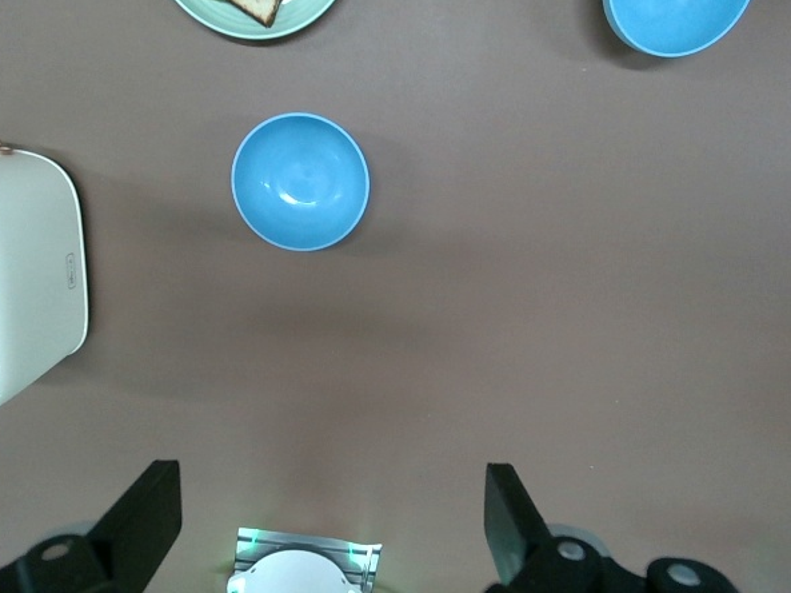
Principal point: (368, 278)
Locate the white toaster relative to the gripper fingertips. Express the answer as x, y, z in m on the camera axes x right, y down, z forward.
(-0.303, -0.049, 0.285)
